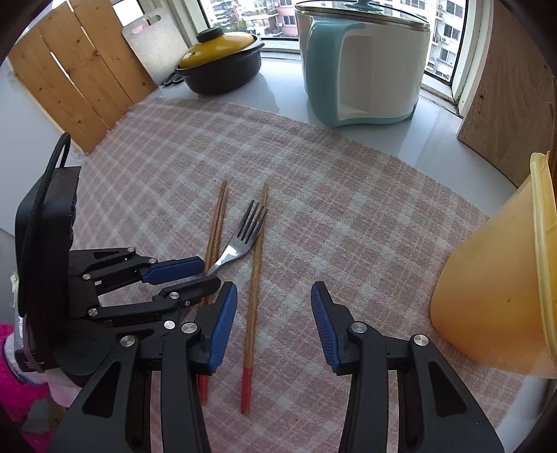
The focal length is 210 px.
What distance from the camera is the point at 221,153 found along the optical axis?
0.25 metres

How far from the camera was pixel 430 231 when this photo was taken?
168 millimetres

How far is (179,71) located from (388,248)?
15.91 inches

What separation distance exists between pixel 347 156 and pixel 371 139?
4.7cm

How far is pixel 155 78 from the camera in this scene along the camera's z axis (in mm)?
397

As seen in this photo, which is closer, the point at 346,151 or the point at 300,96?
the point at 346,151

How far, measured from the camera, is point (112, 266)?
133 mm

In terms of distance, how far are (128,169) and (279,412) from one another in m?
0.39

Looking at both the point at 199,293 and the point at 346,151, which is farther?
the point at 346,151

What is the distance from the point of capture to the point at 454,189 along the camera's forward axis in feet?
0.59

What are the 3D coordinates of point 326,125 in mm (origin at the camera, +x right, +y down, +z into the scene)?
(65, -134, 242)

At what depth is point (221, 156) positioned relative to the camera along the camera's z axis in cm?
24.9

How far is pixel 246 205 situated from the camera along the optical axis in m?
0.21

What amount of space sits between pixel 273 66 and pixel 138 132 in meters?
0.30

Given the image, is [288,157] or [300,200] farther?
[288,157]

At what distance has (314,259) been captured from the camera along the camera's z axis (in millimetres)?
180

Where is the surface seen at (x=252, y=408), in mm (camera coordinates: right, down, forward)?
(-19, 152, 137)

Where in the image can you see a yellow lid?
(220, 45)
